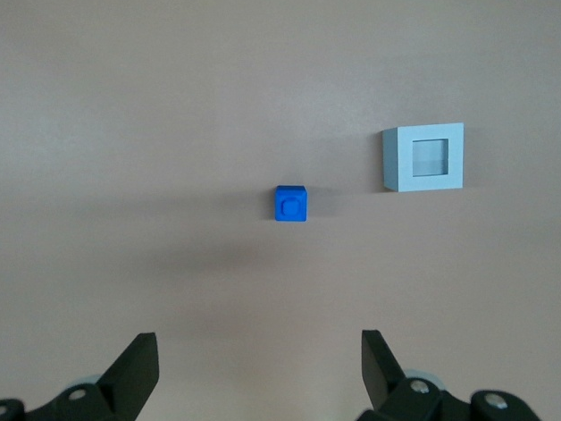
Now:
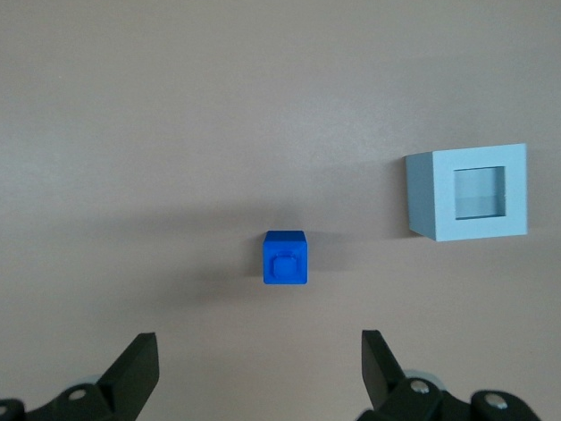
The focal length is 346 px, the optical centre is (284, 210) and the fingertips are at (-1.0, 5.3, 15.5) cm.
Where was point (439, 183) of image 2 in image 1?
[401, 150]
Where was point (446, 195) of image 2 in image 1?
[406, 159]
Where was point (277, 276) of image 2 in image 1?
[285, 214]
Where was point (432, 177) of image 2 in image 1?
[397, 145]
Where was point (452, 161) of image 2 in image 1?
[411, 134]
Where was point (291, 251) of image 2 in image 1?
[295, 197]
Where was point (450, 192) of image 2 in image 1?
[409, 157]
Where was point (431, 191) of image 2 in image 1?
[396, 156]
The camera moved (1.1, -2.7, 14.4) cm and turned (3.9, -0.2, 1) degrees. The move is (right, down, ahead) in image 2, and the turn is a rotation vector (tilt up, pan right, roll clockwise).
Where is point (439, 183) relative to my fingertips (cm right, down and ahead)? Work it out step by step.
Match in image 1: (401, 150)
Lens distortion: small
With the camera's turn undone = (401, 150) rotated by (-3.9, 0.2, -1) degrees = (400, 172)
Shift in x = 400 - 439 = -39 px
Pixels from centre = 400 - 284 = 116 px
Depth = (focal length * move right - pixels from centre * move ahead) / shift = (346 * 1.1 - 116 * 14.4) / (-39) = (380.6 - 1670.4) / (-39) = -1289.8 / (-39) = 33.1 cm
Right of the camera = (x - centre x) * depth / focal length = (439 - 284) * 33.1 / 346 = 14.8 cm
Down from the camera = (y - centre y) * depth / focal length = (183 - 210) * 33.1 / 346 = -2.6 cm
Offset = (right, down, depth) - fingertips = (14.8, -2.6, 33.1) - (-1.0, 5.3, 15.5) = (15.8, -7.9, 17.6) cm
Between the fingers? no
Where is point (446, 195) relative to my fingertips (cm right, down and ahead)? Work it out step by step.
Match in image 1: (406, 159)
Lens distortion: small
With the camera's turn undone = (406, 159) rotated by (-3.9, 0.2, -1) degrees = (406, 181)
Shift in x = 406 - 446 = -40 px
Pixels from centre = 406 - 284 = 122 px
Depth = (focal length * move right - pixels from centre * move ahead) / shift = (346 * 1.1 - 122 * 14.4) / (-40) = (380.6 - 1756.8) / (-40) = -1376.2 / (-40) = 34.4 cm
Right of the camera ≈ 16.3 cm
Down from the camera ≈ -1.6 cm
Offset = (right, down, depth) - fingertips = (16.3, -1.6, 34.4) - (-1.0, 5.3, 15.5) = (17.3, -6.9, 18.9) cm
Between the fingers? no
